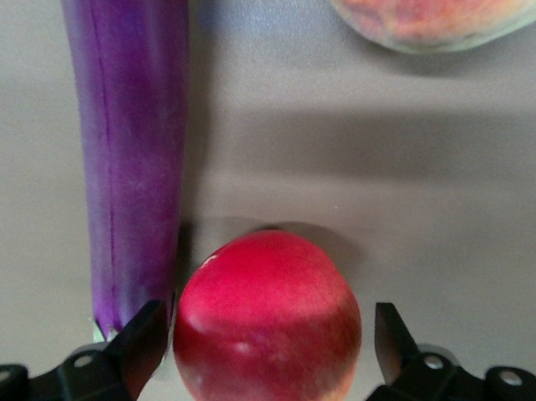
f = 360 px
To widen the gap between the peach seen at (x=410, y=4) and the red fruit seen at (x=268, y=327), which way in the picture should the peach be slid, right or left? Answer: right
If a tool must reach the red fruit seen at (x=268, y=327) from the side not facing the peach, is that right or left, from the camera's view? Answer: left
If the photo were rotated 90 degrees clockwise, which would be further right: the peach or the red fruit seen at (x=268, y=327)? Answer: the peach
